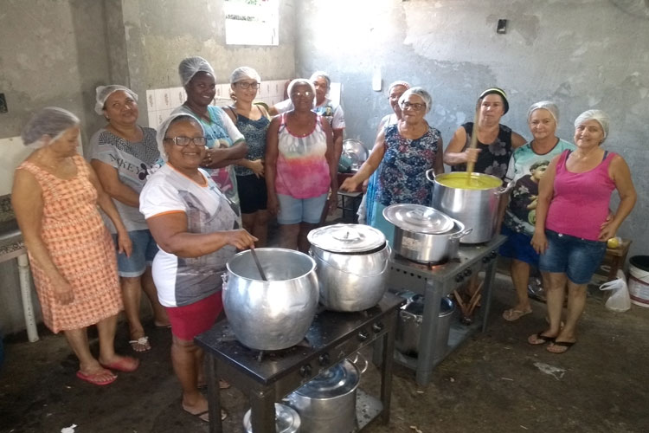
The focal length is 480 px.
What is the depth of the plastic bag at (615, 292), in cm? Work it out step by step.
Endpoints: (617, 271), (630, 308)
Actual size ~ 31.1 cm
Size in pixels = sqrt((630 - 617)**2 + (308 - 271)**2) = 39 px
Distance = focal length * actual size / size in pixels = 480 * 31.1 / 39 = 382.8 cm
